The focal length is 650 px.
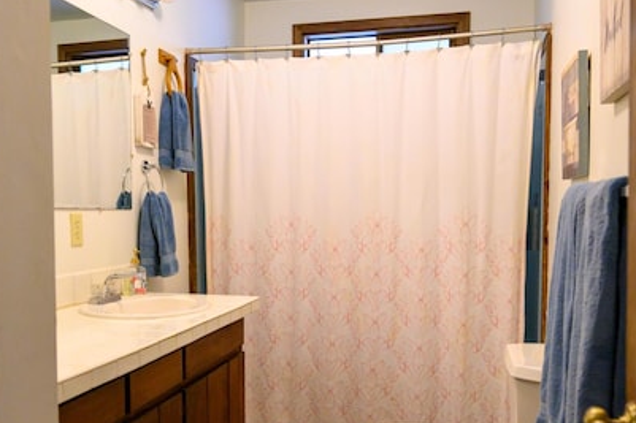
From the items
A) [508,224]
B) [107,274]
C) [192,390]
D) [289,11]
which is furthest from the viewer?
[289,11]

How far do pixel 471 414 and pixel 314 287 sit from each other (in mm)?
928

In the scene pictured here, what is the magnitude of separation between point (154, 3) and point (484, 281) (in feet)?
6.27

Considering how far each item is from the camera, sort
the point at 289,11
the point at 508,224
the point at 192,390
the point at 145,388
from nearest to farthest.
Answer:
the point at 145,388, the point at 192,390, the point at 508,224, the point at 289,11

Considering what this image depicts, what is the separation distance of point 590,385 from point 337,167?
211 cm

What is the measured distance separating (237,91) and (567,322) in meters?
2.25

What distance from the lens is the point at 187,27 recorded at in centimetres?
323

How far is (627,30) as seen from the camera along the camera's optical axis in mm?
1348

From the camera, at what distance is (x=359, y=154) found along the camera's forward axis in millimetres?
3107

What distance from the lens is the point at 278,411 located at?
318 cm

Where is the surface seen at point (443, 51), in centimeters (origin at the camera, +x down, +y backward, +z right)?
(-72, -301, 56)

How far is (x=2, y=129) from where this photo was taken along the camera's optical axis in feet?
2.92

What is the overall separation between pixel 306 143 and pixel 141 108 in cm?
83

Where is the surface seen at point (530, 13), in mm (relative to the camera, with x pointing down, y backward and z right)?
(-1095, -3737, 1174)

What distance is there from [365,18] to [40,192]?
3.20m

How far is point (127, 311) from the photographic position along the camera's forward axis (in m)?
2.26

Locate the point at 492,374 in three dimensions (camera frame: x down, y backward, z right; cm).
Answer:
(74, -296, 79)

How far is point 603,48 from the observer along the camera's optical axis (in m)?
1.67

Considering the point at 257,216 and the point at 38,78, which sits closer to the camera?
the point at 38,78

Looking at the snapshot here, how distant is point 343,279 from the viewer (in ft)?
10.2

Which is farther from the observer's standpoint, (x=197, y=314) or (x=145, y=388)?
(x=197, y=314)

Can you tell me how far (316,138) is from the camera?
316 centimetres
